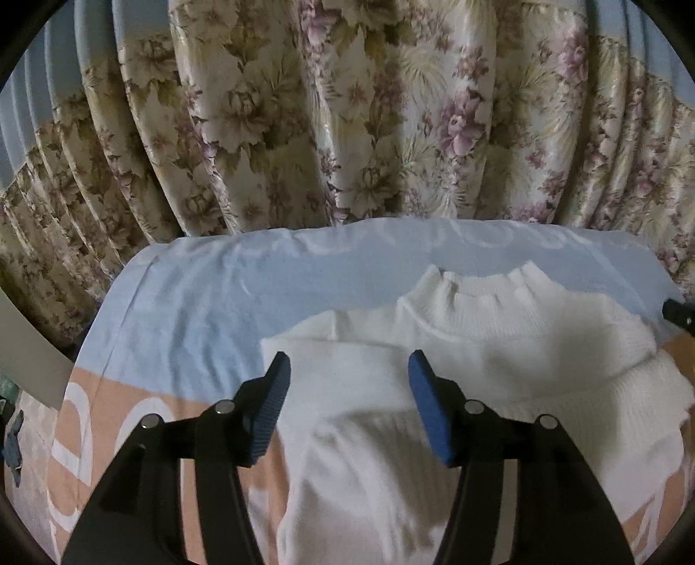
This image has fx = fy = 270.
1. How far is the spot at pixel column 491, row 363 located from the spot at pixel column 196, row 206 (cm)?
about 63.4 cm
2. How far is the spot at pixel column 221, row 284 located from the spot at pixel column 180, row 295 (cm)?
about 5.9 cm
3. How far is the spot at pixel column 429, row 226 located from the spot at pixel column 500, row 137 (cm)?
about 31.9 cm
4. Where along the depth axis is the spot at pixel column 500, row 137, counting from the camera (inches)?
about 16.7 in
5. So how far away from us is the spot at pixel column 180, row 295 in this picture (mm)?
about 282 mm
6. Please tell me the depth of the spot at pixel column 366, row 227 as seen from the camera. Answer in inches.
about 13.5 in
